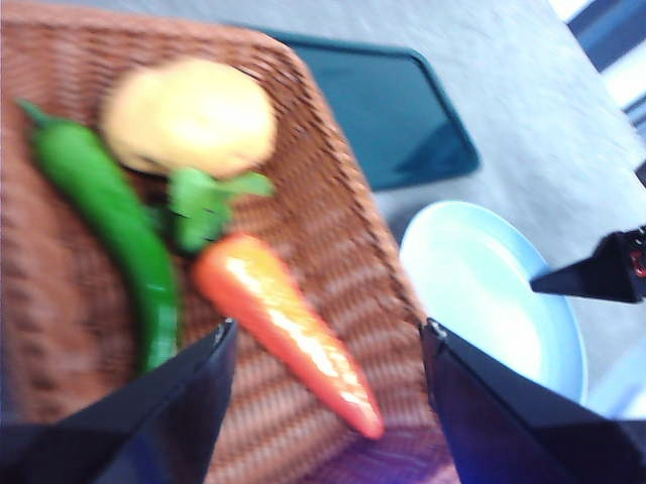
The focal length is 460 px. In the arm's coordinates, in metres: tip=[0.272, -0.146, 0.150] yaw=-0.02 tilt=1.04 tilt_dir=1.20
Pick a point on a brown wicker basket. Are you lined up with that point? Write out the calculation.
Brown wicker basket: at (342, 231)
Spot straight below the gripper: (198, 427)
Error right in the picture ≈ 0.061 m
Error up in the picture ≈ 0.113 m
Picture right, in the arm's axes = (cos(yaw), sin(yaw)) = (cos(-0.02), sin(-0.02)) = (1.000, -0.020)
Picture up, in the arm's axes = (-sin(yaw), cos(yaw)) = (0.020, 1.000)
Move = error right · picture right + error up · picture up = 0.061 · (1.000, -0.020) + 0.113 · (0.020, 1.000) = (0.063, 0.112) m
New position = tip + move = (0.272, -0.146) + (0.063, 0.112) = (0.335, -0.034) m
Length of the move = √(0.063² + 0.112²) = 0.129 m
Lined up (within 0.02 m)? 0.129 ≥ 0.02, so no
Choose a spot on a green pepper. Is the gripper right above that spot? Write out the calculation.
Green pepper: at (112, 223)
Spot straight below the gripper: (198, 427)
Error right in the picture ≈ -0.065 m
Error up in the picture ≈ 0.077 m
Picture right, in the arm's axes = (cos(yaw), sin(yaw)) = (cos(-0.02), sin(-0.02)) = (1.000, -0.020)
Picture up, in the arm's axes = (-sin(yaw), cos(yaw)) = (0.020, 1.000)
Move = error right · picture right + error up · picture up = -0.065 · (1.000, -0.020) + 0.077 · (0.020, 1.000) = (-0.063, 0.078) m
New position = tip + move = (0.272, -0.146) + (-0.063, 0.078) = (0.209, -0.068) m
Length of the move = √((-0.063)² + 0.078²) = 0.100 m
Lined up (within 0.02 m)? 0.100 ≥ 0.02, so no
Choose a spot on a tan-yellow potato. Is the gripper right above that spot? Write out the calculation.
Tan-yellow potato: at (190, 116)
Spot straight below the gripper: (198, 427)
Error right in the picture ≈ -0.045 m
Error up in the picture ≈ 0.132 m
Picture right, in the arm's axes = (cos(yaw), sin(yaw)) = (cos(-0.02), sin(-0.02)) = (1.000, -0.020)
Picture up, in the arm's axes = (-sin(yaw), cos(yaw)) = (0.020, 1.000)
Move = error right · picture right + error up · picture up = -0.045 · (1.000, -0.020) + 0.132 · (0.020, 1.000) = (-0.042, 0.133) m
New position = tip + move = (0.272, -0.146) + (-0.042, 0.133) = (0.230, -0.013) m
Length of the move = √((-0.042)² + 0.133²) = 0.139 m
Lined up (within 0.02 m)? 0.139 ≥ 0.02, so no
